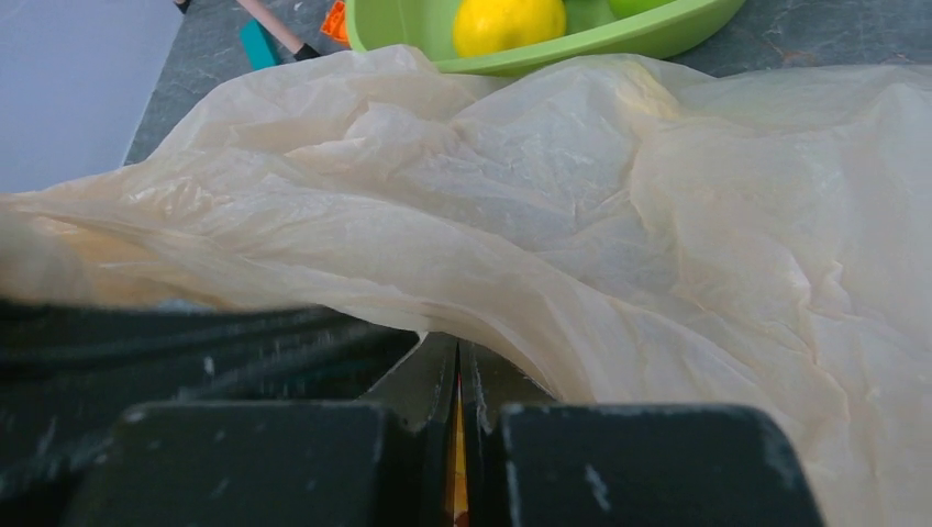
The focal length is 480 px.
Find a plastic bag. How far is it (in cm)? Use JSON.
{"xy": [648, 222], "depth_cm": 23.9}
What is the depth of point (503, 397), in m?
0.079
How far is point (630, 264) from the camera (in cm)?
23.3
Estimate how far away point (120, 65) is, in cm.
57.3
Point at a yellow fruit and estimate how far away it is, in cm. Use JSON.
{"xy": [496, 24], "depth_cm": 30.0}
